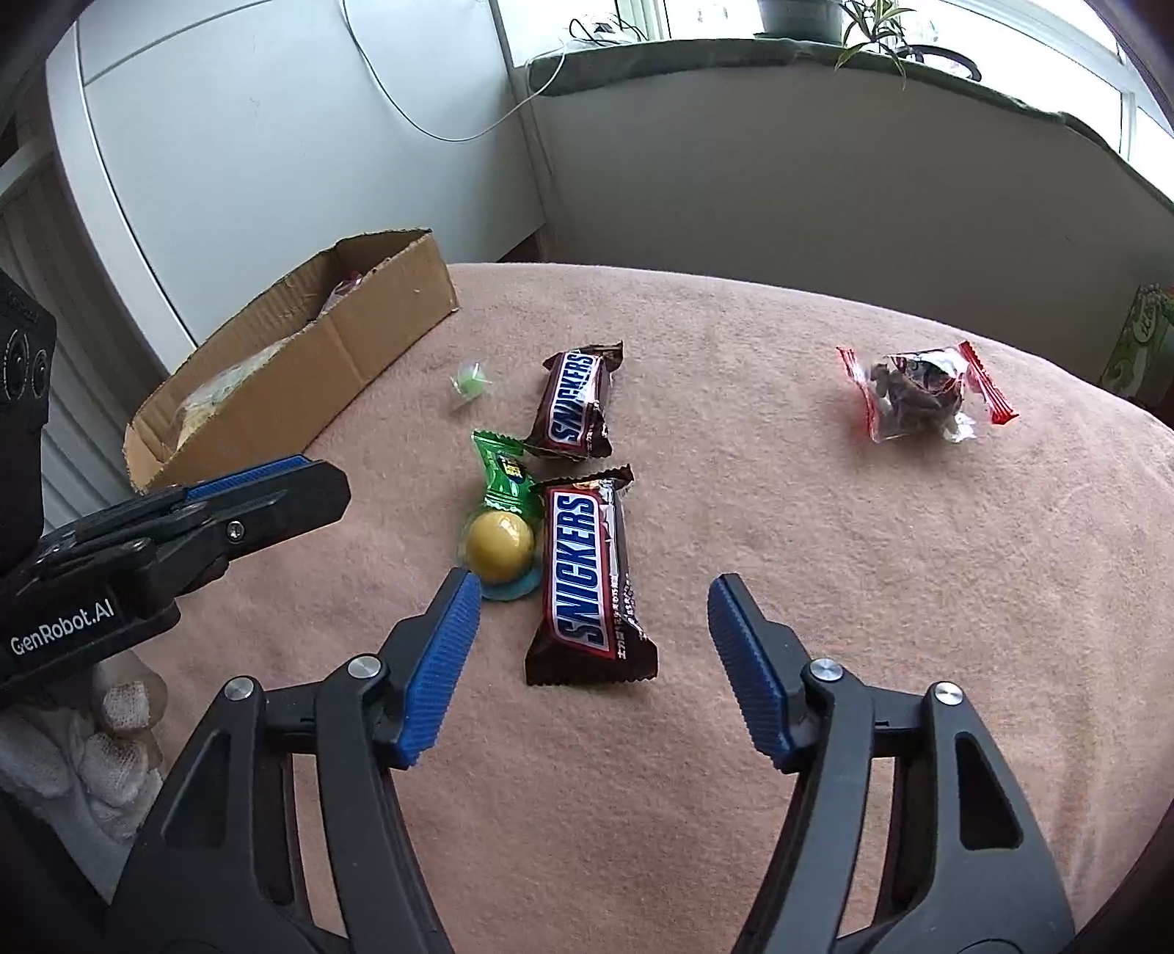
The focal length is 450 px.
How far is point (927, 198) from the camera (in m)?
0.42
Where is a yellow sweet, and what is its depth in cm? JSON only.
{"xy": [499, 541], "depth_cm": 15.6}
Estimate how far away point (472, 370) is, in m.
0.23
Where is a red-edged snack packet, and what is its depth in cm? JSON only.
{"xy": [915, 392], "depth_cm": 15.7}
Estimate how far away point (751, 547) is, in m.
0.15
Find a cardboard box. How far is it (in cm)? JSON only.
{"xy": [283, 405], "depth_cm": 21.1}
